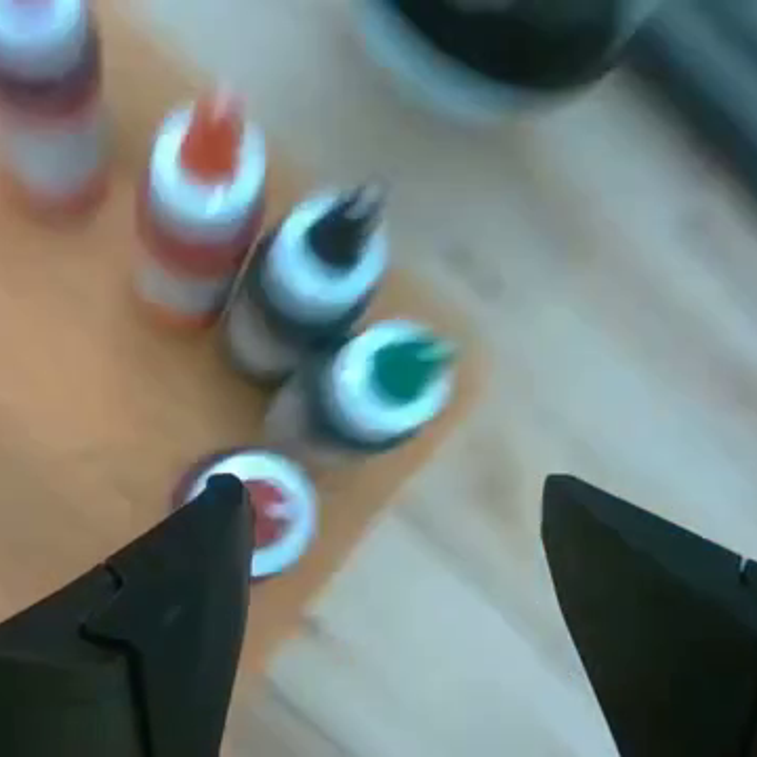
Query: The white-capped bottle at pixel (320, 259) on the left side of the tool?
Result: yes
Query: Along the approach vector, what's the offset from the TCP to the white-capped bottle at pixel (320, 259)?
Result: ~0.069 m
